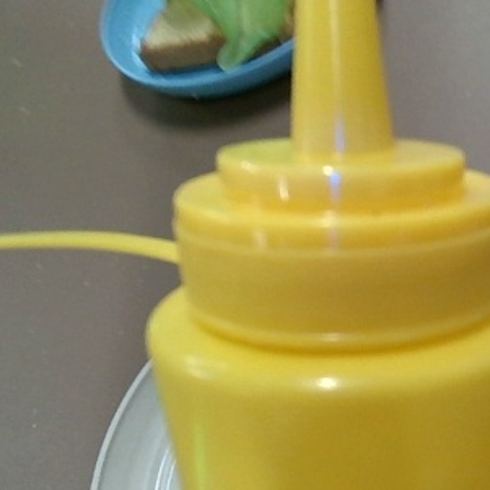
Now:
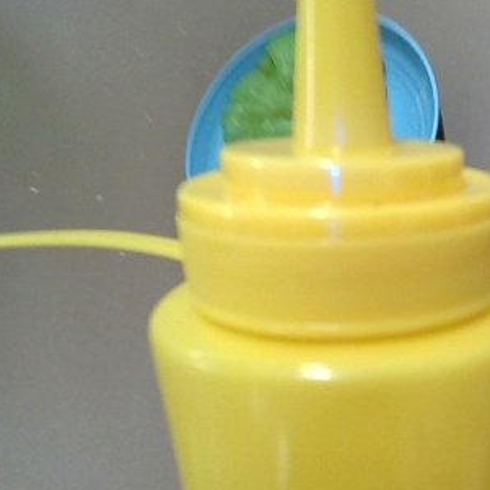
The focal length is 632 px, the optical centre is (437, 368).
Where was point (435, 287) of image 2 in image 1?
moved
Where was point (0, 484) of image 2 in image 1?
out of view
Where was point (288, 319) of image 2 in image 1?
moved
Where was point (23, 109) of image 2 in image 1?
out of view
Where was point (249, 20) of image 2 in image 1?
out of view
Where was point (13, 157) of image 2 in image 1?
out of view
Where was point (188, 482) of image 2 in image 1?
on the gripper
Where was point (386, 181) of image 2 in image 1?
moved
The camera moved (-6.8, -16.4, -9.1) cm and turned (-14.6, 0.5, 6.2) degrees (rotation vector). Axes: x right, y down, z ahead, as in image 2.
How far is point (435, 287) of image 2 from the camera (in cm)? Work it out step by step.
Match in image 1: it moved, so can't triangulate
Depth by eye ~ 6.3 cm
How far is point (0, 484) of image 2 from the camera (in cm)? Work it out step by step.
Match in image 1: out of view, so can't triangulate
Depth by eye ~ 48.4 cm
